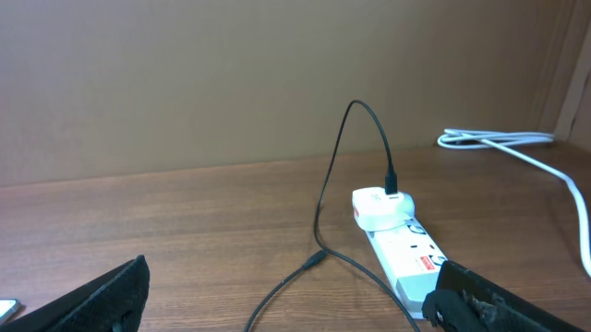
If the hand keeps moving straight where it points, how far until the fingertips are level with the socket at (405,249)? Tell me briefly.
18.8 centimetres or so.
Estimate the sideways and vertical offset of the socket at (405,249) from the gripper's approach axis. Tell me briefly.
Shift 12.3 centimetres to the right and 14.8 centimetres down.
